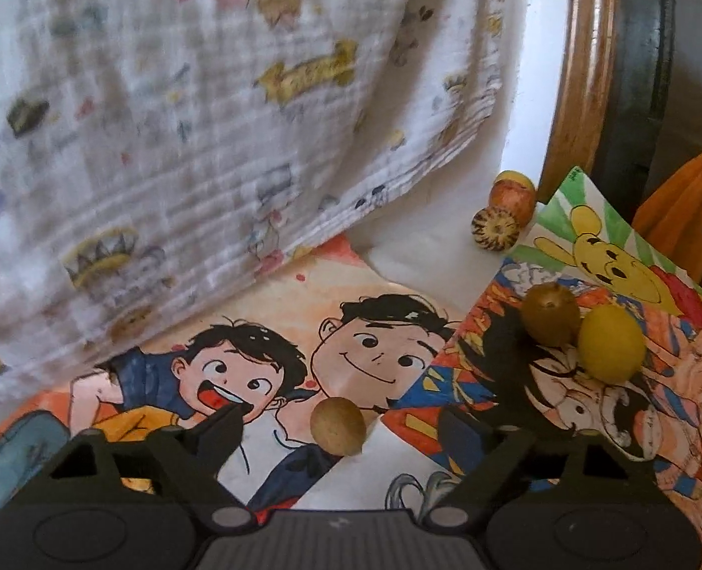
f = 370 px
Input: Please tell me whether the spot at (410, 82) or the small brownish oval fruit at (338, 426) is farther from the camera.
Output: The spot at (410, 82)
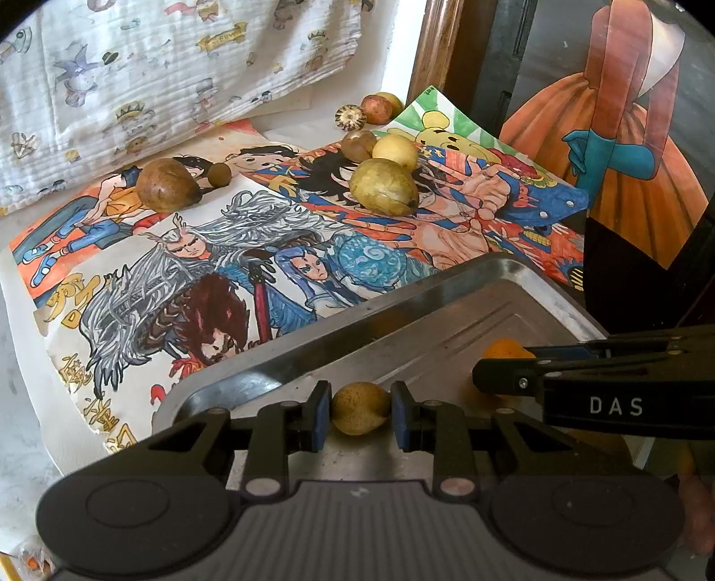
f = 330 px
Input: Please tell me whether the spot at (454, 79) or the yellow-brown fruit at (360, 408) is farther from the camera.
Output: The spot at (454, 79)
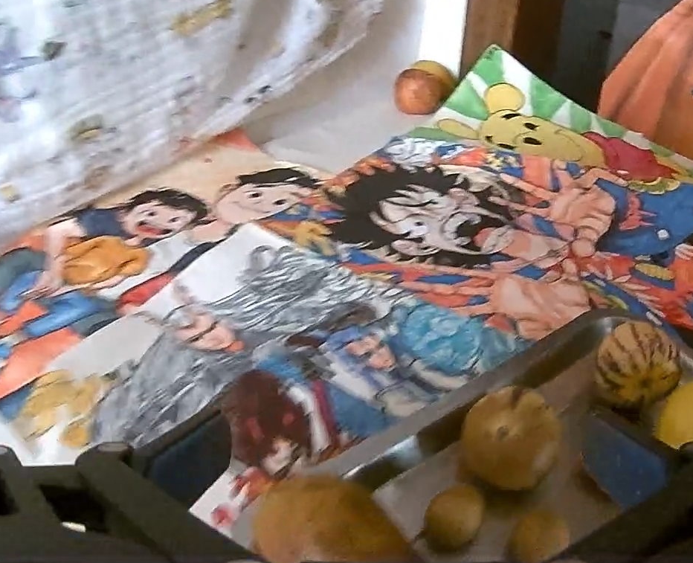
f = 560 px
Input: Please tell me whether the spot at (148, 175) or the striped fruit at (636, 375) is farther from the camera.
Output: The spot at (148, 175)
